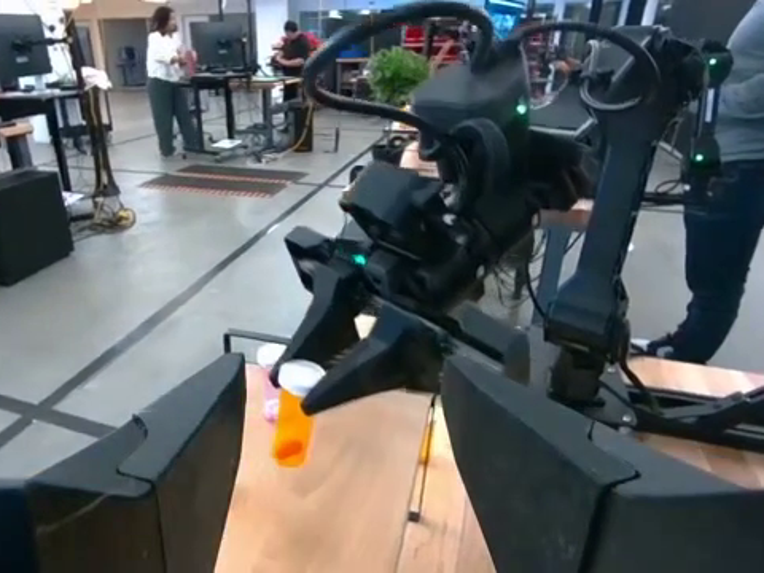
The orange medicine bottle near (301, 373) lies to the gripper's left.
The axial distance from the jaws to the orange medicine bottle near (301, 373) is 174 mm.
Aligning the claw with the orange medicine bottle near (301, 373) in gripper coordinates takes 14 mm to the left and 95 mm down.
